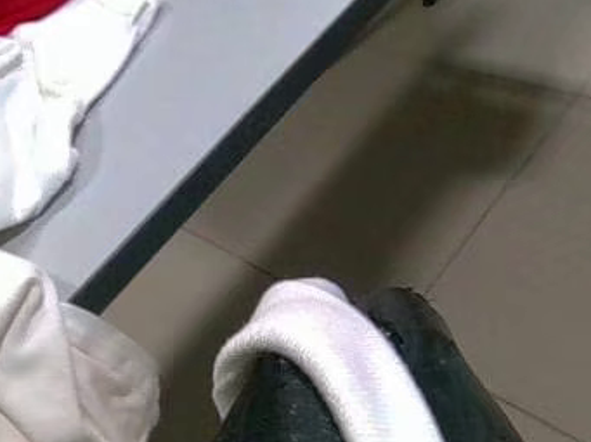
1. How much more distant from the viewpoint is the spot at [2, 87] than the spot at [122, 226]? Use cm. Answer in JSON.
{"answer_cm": 6.3}
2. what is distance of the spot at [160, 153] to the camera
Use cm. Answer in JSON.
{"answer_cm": 30.7}
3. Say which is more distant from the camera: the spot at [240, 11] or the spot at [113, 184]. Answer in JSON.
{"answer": "spot at [240, 11]"}
